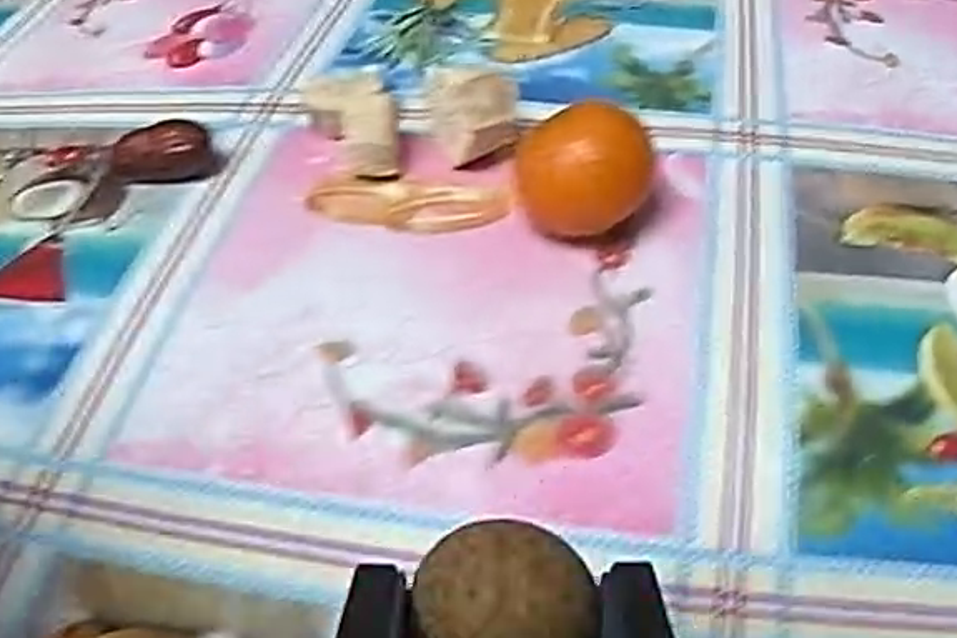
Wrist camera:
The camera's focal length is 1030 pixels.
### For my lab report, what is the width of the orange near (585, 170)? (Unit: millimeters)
34 millimeters, roughly.

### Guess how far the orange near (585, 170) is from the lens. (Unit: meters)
It's roughly 0.236 meters from the lens.

